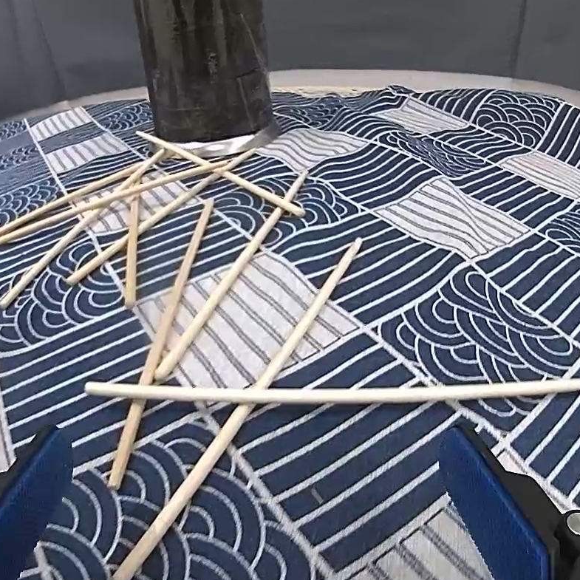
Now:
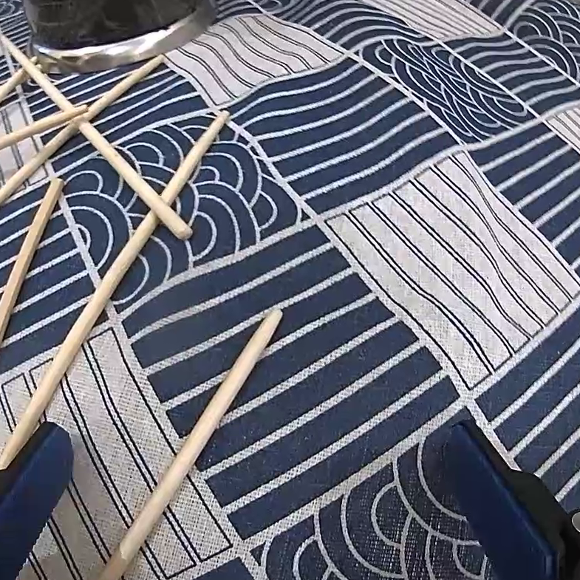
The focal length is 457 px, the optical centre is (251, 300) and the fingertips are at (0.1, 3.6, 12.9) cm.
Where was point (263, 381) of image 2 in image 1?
[357, 266]
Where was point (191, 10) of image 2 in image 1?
[265, 125]
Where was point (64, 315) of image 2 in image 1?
[232, 251]
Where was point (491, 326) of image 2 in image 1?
[476, 241]
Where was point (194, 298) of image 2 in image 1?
[311, 238]
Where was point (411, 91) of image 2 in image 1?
[411, 154]
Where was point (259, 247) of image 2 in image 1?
[342, 221]
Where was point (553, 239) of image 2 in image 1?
[507, 211]
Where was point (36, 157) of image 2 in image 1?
[187, 192]
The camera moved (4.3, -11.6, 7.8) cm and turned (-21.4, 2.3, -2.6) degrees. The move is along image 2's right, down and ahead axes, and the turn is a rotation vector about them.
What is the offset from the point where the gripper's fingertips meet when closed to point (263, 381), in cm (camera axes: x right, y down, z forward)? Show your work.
In image 1: (357, 266)
Lens distortion: small
Without the rotation = (357, 266) rotated by (21.4, -2.3, 2.6) degrees = (353, 87)
Disparity in y = 87 − 381 = -294 px
Pixels from centre = 87 − 300 = -213 px
Depth = (focal length × move down − pixels from centre × move ahead) ÷ disparity = (457 × (-11.6) − (-213) × 7.8) ÷ (-294) = (-5301.2 − (-1661.4)) ÷ (-294) = -3639.8 ÷ (-294) = 12.4 cm
Right of the camera = (x − centre x) × depth ÷ focal length = (263 − 251) × 12.4 ÷ 457 = 0.3 cm
Down from the camera = (y − centre y) × depth ÷ focal length = (381 − 300) × 12.4 ÷ 457 = 2.2 cm
Offset = (right, down, depth) − fingertips = (0.3, 2.2, 12.4) − (0.1, 3.6, 12.9) = (0.2, -1.4, -0.5) cm
Between the fingers? maybe
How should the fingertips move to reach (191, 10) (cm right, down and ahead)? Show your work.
In image 1: (265, 125)
Lens distortion: too large to triangulate
Estimated depth ≈ 21.2 cm
Right of the camera ≈ -3.3 cm
Down from the camera ≈ -15.9 cm
Offset = (right, down, depth) − fingertips = (-3.3, -15.9, 21.2) − (0.1, 3.6, 12.9) = (-3.4, -19.5, 8.3) cm
Between the fingers? no
